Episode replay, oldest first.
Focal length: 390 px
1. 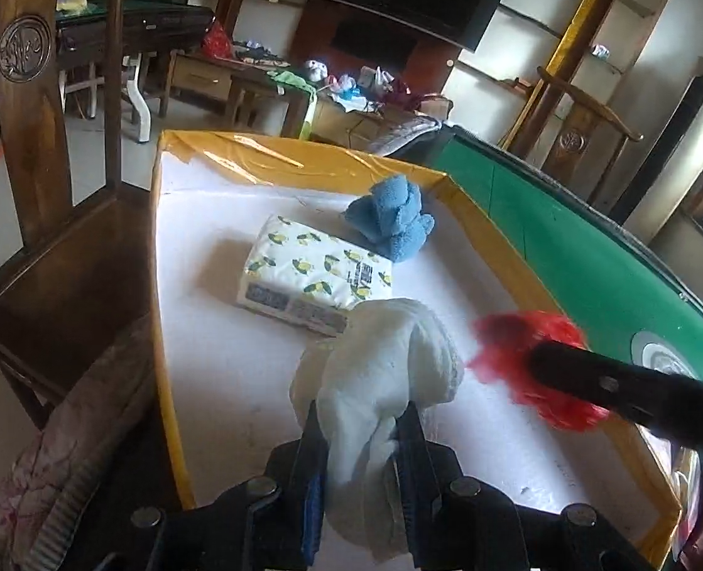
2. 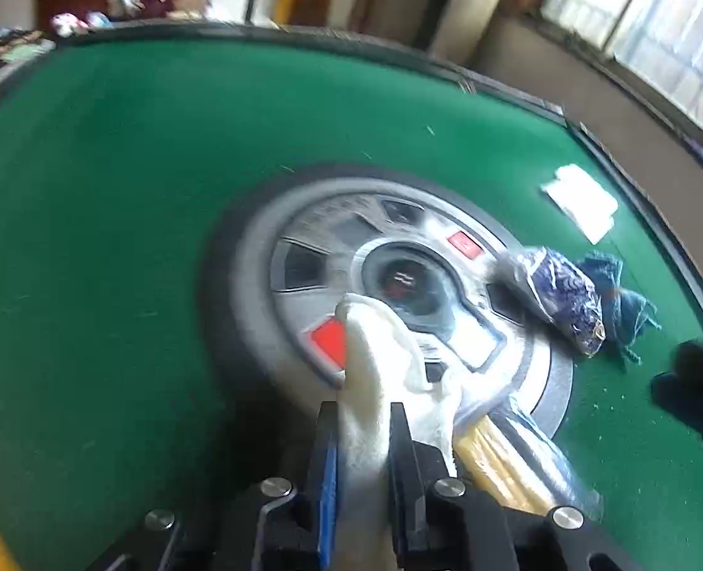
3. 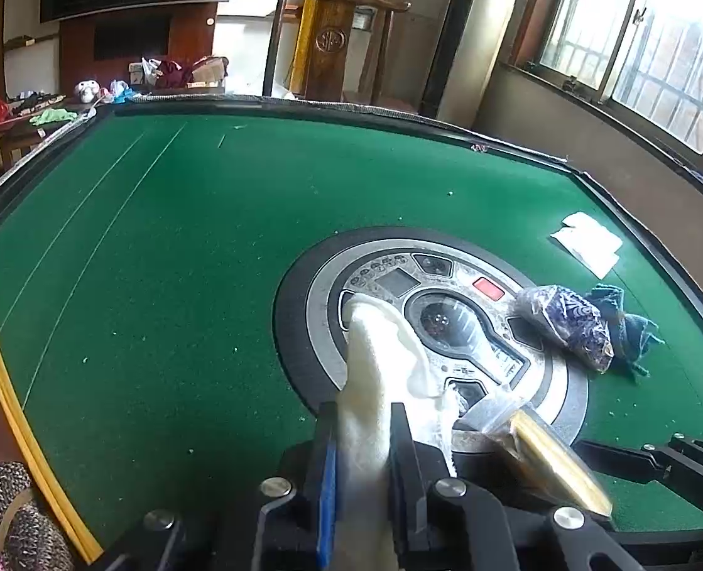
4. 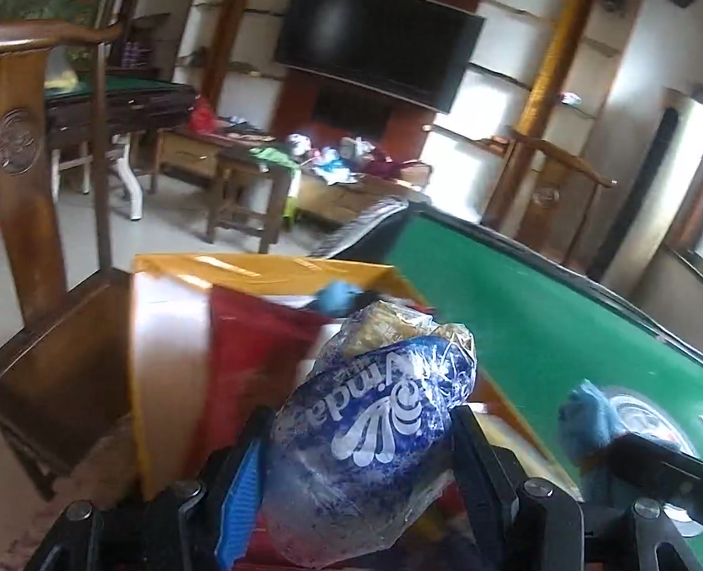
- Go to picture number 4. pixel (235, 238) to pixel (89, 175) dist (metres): 1.07
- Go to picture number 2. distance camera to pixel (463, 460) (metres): 0.14
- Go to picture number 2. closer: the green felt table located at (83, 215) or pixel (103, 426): pixel (103, 426)
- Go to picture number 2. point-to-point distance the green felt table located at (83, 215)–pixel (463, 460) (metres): 0.23
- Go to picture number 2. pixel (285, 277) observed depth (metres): 0.19
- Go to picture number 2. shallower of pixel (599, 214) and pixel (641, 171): pixel (599, 214)
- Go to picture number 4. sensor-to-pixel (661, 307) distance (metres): 1.62
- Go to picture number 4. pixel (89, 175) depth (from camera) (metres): 1.88
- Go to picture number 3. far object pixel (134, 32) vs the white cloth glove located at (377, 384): pixel (134, 32)
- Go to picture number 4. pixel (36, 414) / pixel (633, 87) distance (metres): 2.76
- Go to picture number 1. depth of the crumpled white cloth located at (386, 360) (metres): 0.11
